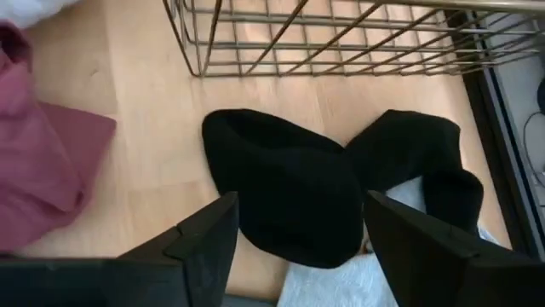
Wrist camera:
<question>Lateral shift needed to align the end effector with the thin dark bar at column 343, row 32 in centimetres? Answer in a sentence.</question>
<answer>It's 2.4cm to the right.</answer>
<question>Which side of the fingers is the white cloth at column 351, row 286 on, and how far over in centimetres? Answer in a sentence.</question>
<answer>That's 4.5cm to the right.</answer>
<question>How far left/right must the TCP travel to sit in line with the maroon cloth at column 55, row 137 in centimetres? Tell me briefly.</question>
<answer>From here, 10.3cm to the left.</answer>
<question>Are my fingertips within 6cm of the black cloth at column 275, row 162?</question>
<answer>No</answer>
<question>How far ahead of your fingertips is the white cloth at column 351, row 286, counting only the way the gripper faces in centimetres? Answer in a sentence.</question>
<answer>It's 5.4cm.</answer>
<question>What forward distance along the approach axis separates the fingertips from the thin dark bar at column 343, row 32 in centimetres? Tell me briefly.</question>
<answer>5.1cm ahead.</answer>
<question>How far to go forward till I'm level with the maroon cloth at column 55, row 137 in centimetres? Tell me briefly.</question>
<answer>Close to 1.6cm.</answer>
